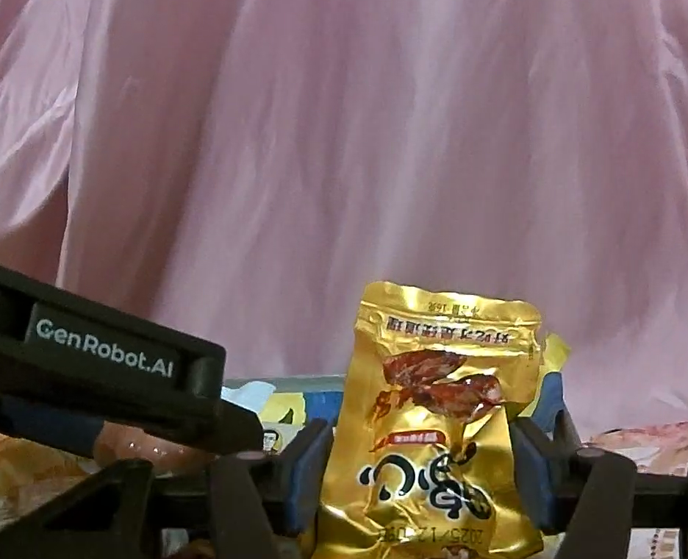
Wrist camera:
What distance separates point x=70, y=229 from the camera? [cm]
38.4
By how much does the camera's distance to point x=345, y=193 exceed its distance to the gold bag at x=438, y=443? [cm]
30.3
Is it point x=434, y=540 or point x=445, y=98 that's farther from the camera?
point x=445, y=98
